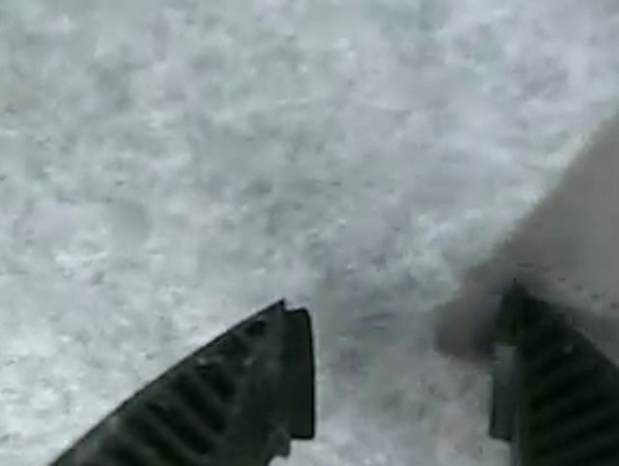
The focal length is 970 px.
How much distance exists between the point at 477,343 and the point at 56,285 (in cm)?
5.5

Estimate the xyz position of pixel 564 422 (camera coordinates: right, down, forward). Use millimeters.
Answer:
(27, 20, 103)

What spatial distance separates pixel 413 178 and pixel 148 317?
0.041 m

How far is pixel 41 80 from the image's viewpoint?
11.1 cm

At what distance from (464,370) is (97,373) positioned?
0.165ft

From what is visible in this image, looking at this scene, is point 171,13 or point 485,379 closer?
point 171,13

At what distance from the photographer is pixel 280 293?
4.87 inches

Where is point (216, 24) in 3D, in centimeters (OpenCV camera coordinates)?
(-1.0, -2.2, 10.5)

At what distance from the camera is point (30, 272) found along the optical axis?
5.00 inches

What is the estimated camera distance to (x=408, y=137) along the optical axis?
0.357 feet

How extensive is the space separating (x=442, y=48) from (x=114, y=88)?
0.123 feet

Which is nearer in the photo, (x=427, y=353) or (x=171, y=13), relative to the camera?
(x=171, y=13)

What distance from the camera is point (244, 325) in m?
0.120

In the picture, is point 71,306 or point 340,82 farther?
point 71,306

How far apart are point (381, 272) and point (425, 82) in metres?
0.026

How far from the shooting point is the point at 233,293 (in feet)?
0.409

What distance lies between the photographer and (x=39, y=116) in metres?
0.114

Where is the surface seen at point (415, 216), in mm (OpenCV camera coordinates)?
(13, -2, 114)

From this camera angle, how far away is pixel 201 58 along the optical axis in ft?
0.351

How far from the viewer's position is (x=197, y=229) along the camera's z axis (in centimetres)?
12.0
